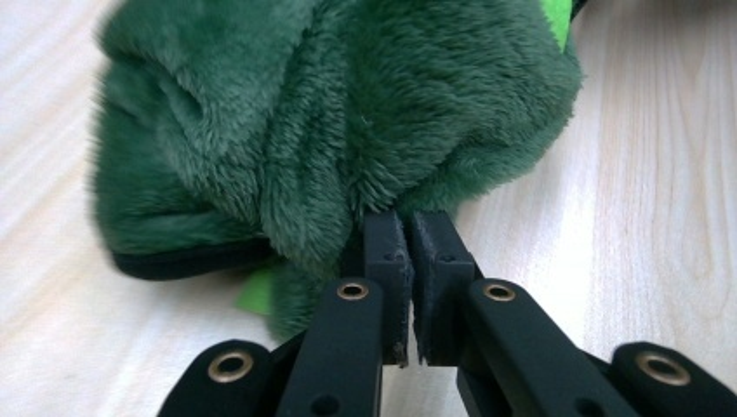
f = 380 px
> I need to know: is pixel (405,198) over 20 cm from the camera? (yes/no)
No
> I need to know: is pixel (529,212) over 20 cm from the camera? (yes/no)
No
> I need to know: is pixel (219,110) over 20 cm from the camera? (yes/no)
No
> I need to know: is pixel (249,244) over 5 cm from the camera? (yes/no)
Yes
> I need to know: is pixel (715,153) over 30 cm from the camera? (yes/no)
No
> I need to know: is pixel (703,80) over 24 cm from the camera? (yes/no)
No
